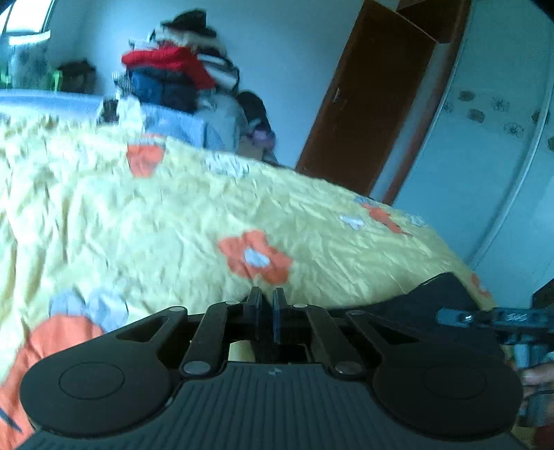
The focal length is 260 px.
Query: How far away does the pale wardrobe at (x=485, y=156) sit from the point where this was shot, in centimetres?
Result: 86.4
Query: What is the direct line distance between the spot at (x=374, y=85) and the bed at (x=139, y=225), in centimetres?
Result: 259.5
Query: How far away from the viewer does the spot at (x=439, y=166) sit, in centimetres?
Result: 118.4
Query: Could you estimate how far the spot at (x=374, y=85) is from the camera, in centimetres?
Result: 211.1
Query: What distance separates the brown door at (x=374, y=104) from the camera, in centimetres?
Result: 222.3
Query: Give me the difference in range between the spot at (x=138, y=125) and the spot at (x=390, y=266), the first being farther. Answer in centimetres.
Result: 22.6
